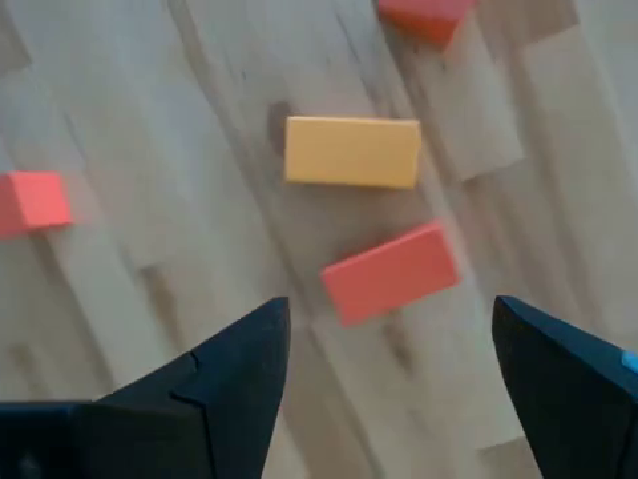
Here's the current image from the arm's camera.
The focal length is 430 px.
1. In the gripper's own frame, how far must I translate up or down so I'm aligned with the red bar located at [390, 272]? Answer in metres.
Move 0.028 m down.
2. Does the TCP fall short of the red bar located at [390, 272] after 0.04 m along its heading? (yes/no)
yes
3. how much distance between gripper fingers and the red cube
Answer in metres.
Close to 0.211 m.
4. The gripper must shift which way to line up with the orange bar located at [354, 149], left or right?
Left for the orange bar located at [354, 149].
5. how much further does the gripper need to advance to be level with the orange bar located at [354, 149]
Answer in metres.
It's 0.100 m.
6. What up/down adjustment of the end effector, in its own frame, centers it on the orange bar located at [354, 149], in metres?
Looks like 0.025 m up.
